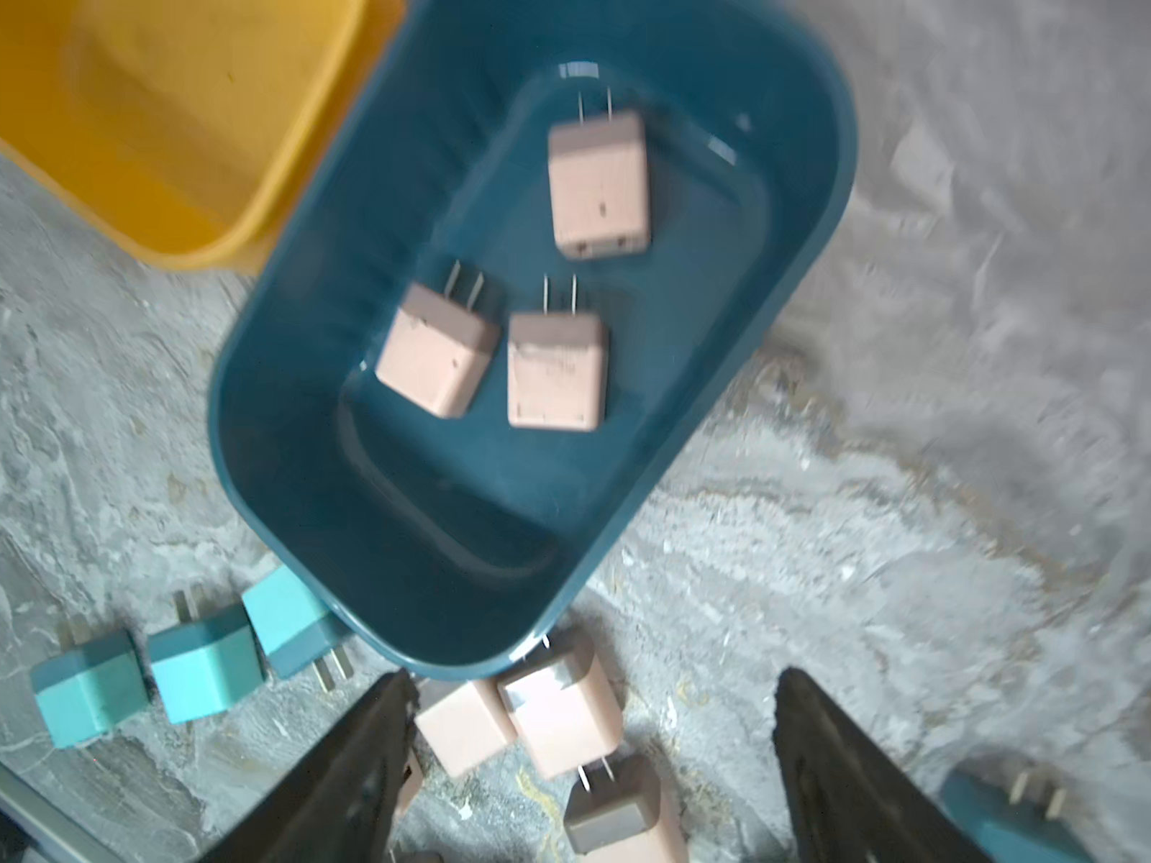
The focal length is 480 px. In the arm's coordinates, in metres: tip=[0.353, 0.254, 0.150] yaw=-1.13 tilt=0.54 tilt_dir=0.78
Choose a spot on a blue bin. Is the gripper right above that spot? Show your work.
Blue bin: pixel (447, 528)
Where the gripper would land: (660, 554)
Error right in the picture ≈ -0.109 m
Error up in the picture ≈ 0.008 m
Picture right, in the arm's axes = (cos(yaw), sin(yaw)) = (cos(-1.13), sin(-1.13)) = (0.427, -0.904)
Picture up, in the arm's axes = (-sin(yaw), cos(yaw)) = (0.904, 0.427)
Move = error right × picture right + error up × picture up = -0.109 × (0.427, -0.904) + 0.008 × (0.904, 0.427) = (-0.039, 0.102) m
Target = tip + move = (0.353, 0.254) + (-0.039, 0.102) = (0.314, 0.356) m
Distance to move = √((-0.039)² + 0.102²) = 0.109 m
Lined up (within 0.02 m)? 0.109 ≥ 0.02, so no
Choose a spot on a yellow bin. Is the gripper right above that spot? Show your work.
Yellow bin: pixel (170, 109)
Where the gripper would land: (660, 554)
Error right in the picture ≈ -0.285 m
Error up in the picture ≈ 0.231 m
Picture right, in the arm's axes = (cos(yaw), sin(yaw)) = (cos(-1.13), sin(-1.13)) = (0.427, -0.904)
Picture up, in the arm's axes = (-sin(yaw), cos(yaw)) = (0.904, 0.427)
Move = error right × picture right + error up × picture up = -0.285 × (0.427, -0.904) + 0.231 × (0.904, 0.427) = (0.087, 0.356) m
Target = tip + move = (0.353, 0.254) + (0.087, 0.356) = (0.440, 0.610) m
Distance to move = √(0.087² + 0.356²) = 0.366 m
Lined up (within 0.02 m)? 0.366 ≥ 0.02, so no
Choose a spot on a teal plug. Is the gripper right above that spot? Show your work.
Teal plug: pixel (203, 654)
Where the gripper would land: (660, 554)
Error right in the picture ≈ -0.232 m
Error up in the picture ≈ -0.053 m
Picture right, in the arm's axes = (cos(yaw), sin(yaw)) = (cos(-1.13), sin(-1.13)) = (0.427, -0.904)
Picture up, in the arm's axes = (-sin(yaw), cos(yaw)) = (0.904, 0.427)
Move = error right × picture right + error up × picture up = -0.232 × (0.427, -0.904) + (-0.053) × (0.904, 0.427) = (-0.147, 0.187) m
Target = tip + move = (0.353, 0.254) + (-0.147, 0.187) = (0.206, 0.441) m
Distance to move = √((-0.147)² + 0.187²) = 0.238 m
Lined up (within 0.02 m)? 0.238 ≥ 0.02, so no
